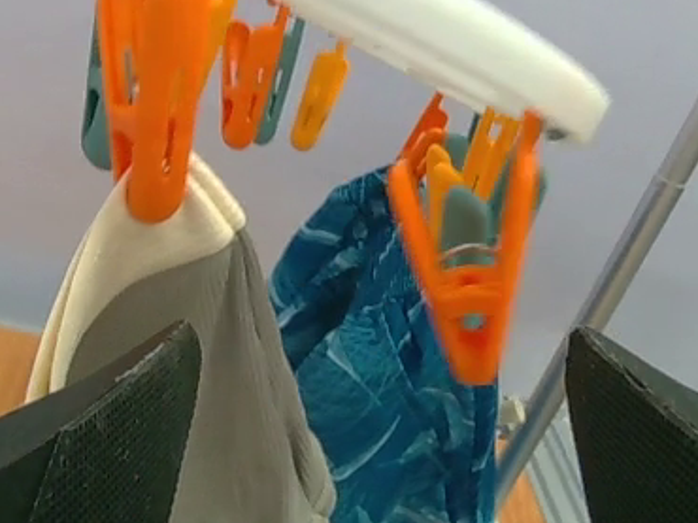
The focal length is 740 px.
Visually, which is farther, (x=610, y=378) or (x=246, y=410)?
(x=246, y=410)

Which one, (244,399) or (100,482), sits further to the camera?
(244,399)

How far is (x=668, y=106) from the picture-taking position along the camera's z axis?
0.694 meters

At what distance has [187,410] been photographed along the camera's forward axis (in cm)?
14.2

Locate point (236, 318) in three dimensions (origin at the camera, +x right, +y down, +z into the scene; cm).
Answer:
(-2.8, 1.4, 18.7)

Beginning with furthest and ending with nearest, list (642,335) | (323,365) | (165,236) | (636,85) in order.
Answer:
(642,335) > (636,85) > (323,365) > (165,236)

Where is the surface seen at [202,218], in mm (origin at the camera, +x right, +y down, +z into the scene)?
(-34, -10, 173)

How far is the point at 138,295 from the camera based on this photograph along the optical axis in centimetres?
17.0

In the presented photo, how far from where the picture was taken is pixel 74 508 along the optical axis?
9.2 centimetres

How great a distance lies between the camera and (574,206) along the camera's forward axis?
0.744 m

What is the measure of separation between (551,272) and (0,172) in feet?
1.824

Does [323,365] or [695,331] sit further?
[695,331]

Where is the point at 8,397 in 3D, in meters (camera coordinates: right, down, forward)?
(-0.289, 0.115, 0.641)

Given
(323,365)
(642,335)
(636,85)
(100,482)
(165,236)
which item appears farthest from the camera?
(642,335)

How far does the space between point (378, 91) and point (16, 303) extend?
42.2cm

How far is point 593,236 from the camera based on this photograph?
0.765 metres

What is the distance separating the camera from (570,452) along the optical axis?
2.700 ft

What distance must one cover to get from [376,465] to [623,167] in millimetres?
457

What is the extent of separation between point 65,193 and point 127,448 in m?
0.647

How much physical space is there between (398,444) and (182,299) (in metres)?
0.258

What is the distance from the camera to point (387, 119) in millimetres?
691

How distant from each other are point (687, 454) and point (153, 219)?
0.120 m

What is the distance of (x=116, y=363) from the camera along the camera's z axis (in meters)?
0.122
